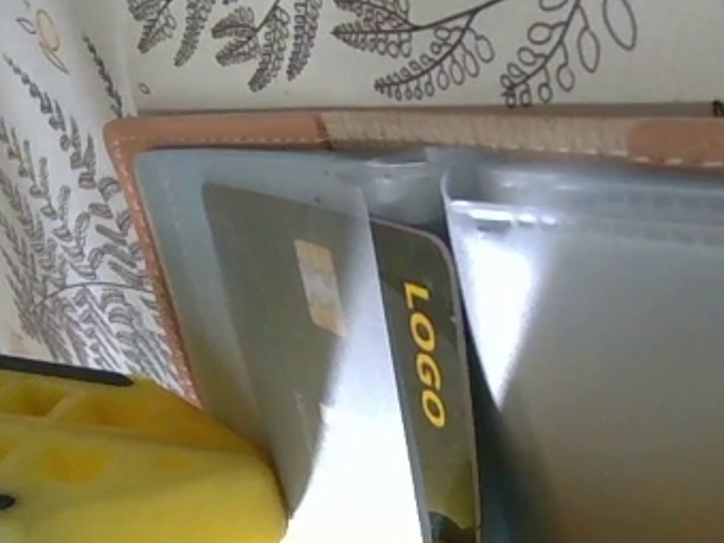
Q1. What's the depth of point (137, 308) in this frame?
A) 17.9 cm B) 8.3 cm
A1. A

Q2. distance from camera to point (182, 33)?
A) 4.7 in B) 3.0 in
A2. A

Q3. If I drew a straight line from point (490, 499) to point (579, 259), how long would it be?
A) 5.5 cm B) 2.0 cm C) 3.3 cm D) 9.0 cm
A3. C

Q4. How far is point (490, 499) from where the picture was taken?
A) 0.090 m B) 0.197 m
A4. A

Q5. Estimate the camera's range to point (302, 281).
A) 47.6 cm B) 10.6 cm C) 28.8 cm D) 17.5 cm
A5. B

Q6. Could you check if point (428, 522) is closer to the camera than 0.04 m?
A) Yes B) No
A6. B

